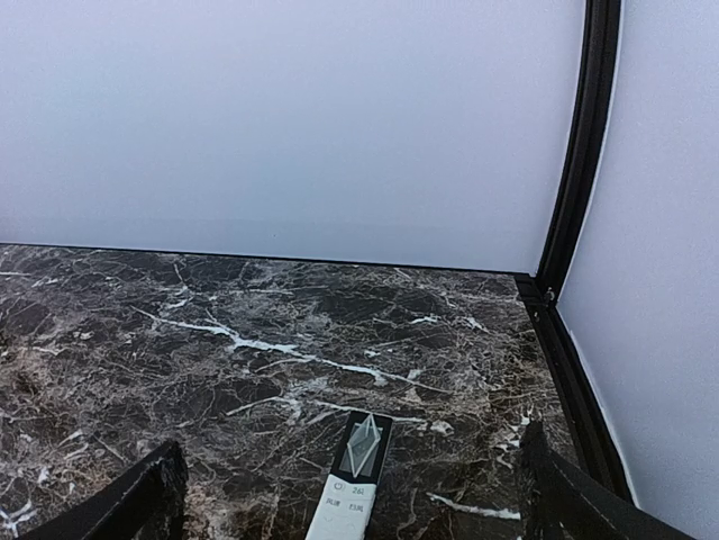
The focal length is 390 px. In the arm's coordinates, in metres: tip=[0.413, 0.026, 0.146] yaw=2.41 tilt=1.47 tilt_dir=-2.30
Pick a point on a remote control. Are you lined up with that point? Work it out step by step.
Remote control: pixel (351, 482)
Going straight down, the gripper lands: below the picture
Gap right in the picture ≈ 0.004 m
Gap up in the picture ≈ 0.054 m
Picture right, in the arm's axes = (cos(yaw), sin(yaw)) = (cos(2.41), sin(2.41)) = (-0.744, 0.668)
Picture up, in the arm's axes = (-sin(yaw), cos(yaw)) = (-0.668, -0.744)
Move = gap right * picture right + gap up * picture up = 0.004 * (-0.744, 0.668) + 0.054 * (-0.668, -0.744) = (-0.039, -0.038) m
New position = tip + move = (0.413, 0.026) + (-0.039, -0.038) = (0.374, -0.012) m
Distance to move = sqrt((-0.039)^2 + (-0.038)^2) = 0.054 m
Lined up (within 0.02 m)? 0.054 >= 0.02, so no
